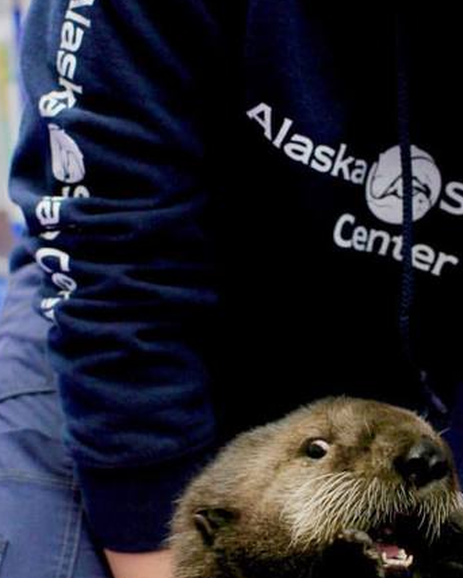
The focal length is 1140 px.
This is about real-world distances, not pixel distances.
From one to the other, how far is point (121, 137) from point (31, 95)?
16 cm

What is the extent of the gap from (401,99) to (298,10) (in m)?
0.14

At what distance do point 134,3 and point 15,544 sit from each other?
61cm

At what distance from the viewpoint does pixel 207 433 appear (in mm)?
1213

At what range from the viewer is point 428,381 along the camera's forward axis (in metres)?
1.39

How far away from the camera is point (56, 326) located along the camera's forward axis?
1.22 m

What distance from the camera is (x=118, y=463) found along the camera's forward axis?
1.18 m

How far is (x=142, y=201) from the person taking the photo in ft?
3.85

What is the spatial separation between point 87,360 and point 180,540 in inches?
10.2

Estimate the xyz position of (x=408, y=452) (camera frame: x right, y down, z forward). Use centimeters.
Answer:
(14, 13, 89)

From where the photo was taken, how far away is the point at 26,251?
1502 mm

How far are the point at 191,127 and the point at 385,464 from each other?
1.56 ft

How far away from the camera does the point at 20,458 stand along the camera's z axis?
137 centimetres

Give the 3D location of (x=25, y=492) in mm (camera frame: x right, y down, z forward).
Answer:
(-239, 235, 1333)

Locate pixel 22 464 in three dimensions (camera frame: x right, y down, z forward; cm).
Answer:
(-25, 21, 136)

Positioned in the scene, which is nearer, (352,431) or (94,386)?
(352,431)

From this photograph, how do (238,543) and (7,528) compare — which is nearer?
(238,543)

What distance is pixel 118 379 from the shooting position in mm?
1175

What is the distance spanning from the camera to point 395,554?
86cm

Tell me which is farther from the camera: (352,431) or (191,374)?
(191,374)

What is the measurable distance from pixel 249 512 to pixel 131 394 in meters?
0.26
